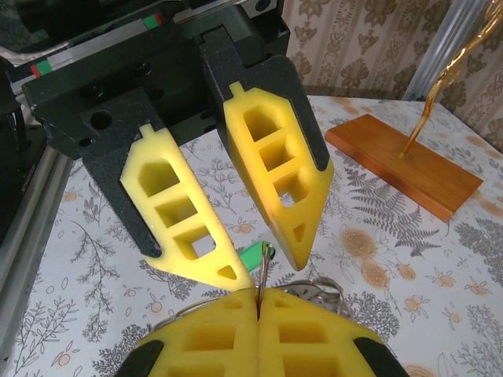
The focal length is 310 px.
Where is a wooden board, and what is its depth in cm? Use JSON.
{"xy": [427, 177], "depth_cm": 43.5}
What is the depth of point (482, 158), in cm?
53.8
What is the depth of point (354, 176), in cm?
44.0
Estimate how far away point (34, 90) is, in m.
0.091
